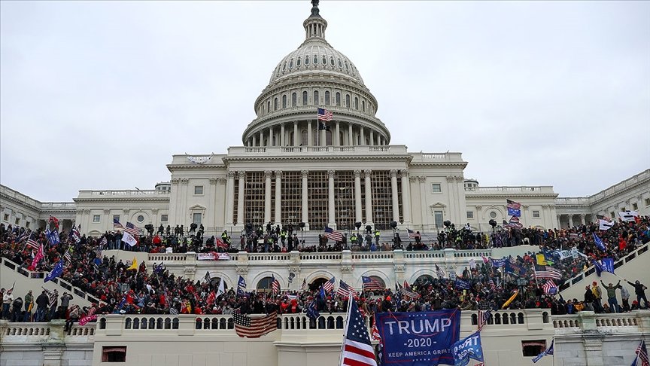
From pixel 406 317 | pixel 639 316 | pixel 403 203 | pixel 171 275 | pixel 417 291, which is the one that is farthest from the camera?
pixel 403 203

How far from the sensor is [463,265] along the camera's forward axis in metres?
36.3

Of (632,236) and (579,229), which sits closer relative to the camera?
(632,236)

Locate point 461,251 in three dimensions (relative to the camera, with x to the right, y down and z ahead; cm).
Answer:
(940, 469, 3684)

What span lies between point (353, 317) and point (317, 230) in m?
47.1

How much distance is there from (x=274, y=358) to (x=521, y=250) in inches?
878

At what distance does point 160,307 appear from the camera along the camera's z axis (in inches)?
896

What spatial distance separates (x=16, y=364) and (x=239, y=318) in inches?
348

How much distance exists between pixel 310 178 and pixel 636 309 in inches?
1807

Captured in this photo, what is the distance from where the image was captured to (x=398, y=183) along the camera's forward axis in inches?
2603

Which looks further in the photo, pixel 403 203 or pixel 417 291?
pixel 403 203

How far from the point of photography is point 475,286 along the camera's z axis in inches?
1092

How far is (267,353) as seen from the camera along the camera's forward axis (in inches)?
802

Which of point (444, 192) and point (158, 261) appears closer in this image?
point (158, 261)

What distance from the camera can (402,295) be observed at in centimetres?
2738

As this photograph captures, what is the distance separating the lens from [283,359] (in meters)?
19.9

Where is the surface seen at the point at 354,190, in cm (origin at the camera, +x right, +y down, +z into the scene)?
(360, 96, 6475)

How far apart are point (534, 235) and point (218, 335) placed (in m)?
26.0

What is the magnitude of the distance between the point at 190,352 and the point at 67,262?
47.5 ft

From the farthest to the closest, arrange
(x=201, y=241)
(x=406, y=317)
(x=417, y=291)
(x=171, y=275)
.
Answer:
(x=201, y=241) → (x=171, y=275) → (x=417, y=291) → (x=406, y=317)

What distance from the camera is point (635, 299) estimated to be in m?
27.8

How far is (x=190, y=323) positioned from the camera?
2083cm

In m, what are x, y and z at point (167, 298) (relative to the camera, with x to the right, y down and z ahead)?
(-7.33, 5.37, 24.88)
